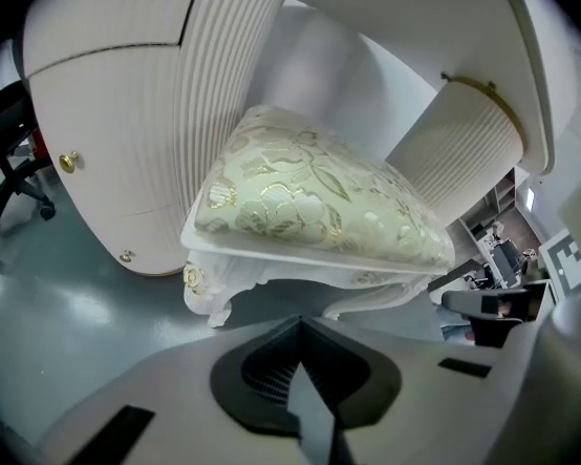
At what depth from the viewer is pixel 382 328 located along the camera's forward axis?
0.519 meters

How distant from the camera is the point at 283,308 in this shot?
1.354 ft

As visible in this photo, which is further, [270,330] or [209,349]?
[270,330]

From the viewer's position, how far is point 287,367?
86 mm

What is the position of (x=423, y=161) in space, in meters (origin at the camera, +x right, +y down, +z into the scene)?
(0.335, -0.188, 0.313)

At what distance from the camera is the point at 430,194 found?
0.335 meters

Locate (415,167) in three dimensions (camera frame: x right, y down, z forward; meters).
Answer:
(0.324, -0.175, 0.331)

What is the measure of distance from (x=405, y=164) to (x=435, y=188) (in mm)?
104

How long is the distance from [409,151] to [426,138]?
58 mm

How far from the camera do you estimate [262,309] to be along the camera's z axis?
391 mm

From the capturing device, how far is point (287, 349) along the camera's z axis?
87mm

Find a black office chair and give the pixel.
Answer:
(1, 173)

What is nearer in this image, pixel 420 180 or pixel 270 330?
pixel 270 330

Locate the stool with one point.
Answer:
(317,198)

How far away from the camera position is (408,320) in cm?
59.4

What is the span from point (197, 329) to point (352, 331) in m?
0.378

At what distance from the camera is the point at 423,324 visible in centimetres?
60.9

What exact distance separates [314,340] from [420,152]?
479 millimetres

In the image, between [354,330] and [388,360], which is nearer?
[388,360]
